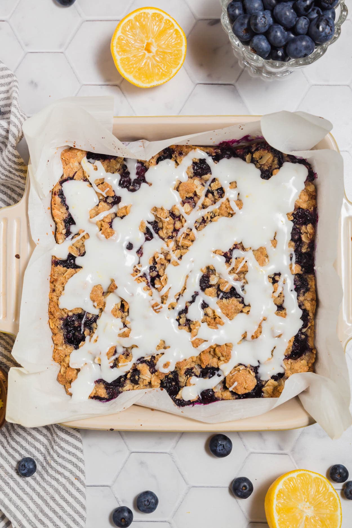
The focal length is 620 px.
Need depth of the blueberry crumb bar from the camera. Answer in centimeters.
47.2
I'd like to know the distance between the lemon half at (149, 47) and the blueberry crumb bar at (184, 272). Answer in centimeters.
17.5
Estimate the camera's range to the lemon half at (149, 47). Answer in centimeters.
47.7
